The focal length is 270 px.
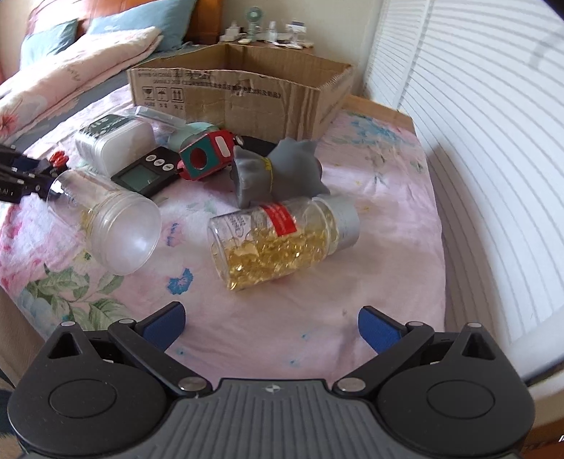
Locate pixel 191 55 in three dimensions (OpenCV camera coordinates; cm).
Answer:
(-14.4, -28.7, 35.6)

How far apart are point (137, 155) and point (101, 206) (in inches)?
4.76

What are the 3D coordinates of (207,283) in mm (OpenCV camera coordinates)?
(-47, 34, 164)

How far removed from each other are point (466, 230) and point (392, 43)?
97.9 centimetres

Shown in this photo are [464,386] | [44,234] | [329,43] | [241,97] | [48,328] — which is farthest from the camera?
[329,43]

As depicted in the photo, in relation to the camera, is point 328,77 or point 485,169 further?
point 328,77

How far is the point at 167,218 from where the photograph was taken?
19.8 cm

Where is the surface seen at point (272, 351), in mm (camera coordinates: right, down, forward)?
(-5, 67, 138)

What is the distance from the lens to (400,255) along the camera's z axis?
7.71 inches

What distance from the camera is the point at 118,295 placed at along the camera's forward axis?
147 millimetres

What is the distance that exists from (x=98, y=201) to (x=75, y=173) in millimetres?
54

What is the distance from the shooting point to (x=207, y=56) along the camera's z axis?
39.0 centimetres

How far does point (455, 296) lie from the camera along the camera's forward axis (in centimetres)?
36.0

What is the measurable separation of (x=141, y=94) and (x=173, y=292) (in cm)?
27.2

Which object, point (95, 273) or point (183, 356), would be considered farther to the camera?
point (95, 273)

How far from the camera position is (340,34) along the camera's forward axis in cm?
120.4

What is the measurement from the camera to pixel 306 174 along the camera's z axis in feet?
0.66

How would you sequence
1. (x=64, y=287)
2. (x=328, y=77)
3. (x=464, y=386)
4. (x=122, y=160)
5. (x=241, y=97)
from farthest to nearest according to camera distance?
(x=328, y=77) > (x=241, y=97) > (x=122, y=160) > (x=64, y=287) > (x=464, y=386)

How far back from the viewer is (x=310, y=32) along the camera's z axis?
1.21 meters

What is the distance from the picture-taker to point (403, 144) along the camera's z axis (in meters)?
0.34

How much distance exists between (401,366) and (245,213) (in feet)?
0.37

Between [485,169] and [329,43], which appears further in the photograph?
[329,43]

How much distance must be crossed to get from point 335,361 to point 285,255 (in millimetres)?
67
